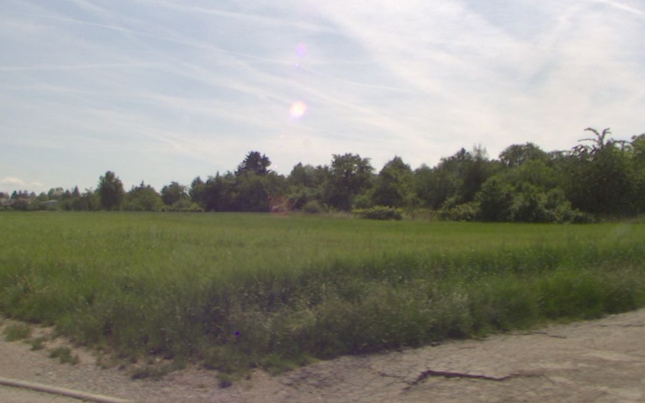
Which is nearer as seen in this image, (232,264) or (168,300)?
(168,300)

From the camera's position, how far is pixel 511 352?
23.5ft

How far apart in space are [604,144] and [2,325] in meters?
72.3

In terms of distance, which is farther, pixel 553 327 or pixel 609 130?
pixel 609 130

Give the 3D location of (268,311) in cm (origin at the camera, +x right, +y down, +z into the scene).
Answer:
(-63, 124, 773)

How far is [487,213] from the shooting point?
73208 millimetres

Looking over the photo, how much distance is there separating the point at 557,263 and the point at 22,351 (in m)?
8.48

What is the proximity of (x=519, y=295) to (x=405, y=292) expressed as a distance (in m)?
1.62

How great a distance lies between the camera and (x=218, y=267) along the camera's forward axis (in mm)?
8701

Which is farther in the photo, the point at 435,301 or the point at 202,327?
the point at 435,301

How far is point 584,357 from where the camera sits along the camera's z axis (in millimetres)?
6875

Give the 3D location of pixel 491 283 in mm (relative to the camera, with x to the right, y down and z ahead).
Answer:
(2303, 1090, 9453)

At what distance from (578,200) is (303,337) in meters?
67.7

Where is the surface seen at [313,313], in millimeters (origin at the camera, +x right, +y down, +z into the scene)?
(-108, 1190, 7380)

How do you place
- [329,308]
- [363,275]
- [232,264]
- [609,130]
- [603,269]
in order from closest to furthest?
[329,308] → [363,275] → [232,264] → [603,269] → [609,130]

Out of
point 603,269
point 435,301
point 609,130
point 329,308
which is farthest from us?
point 609,130

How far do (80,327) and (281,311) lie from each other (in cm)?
266

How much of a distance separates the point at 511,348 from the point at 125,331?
4.33 meters

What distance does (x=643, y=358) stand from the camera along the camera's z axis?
687 centimetres

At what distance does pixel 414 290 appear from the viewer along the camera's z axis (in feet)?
28.6

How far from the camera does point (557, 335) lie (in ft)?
27.1

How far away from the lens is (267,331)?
22.7 feet

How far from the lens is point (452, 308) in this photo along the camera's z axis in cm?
810
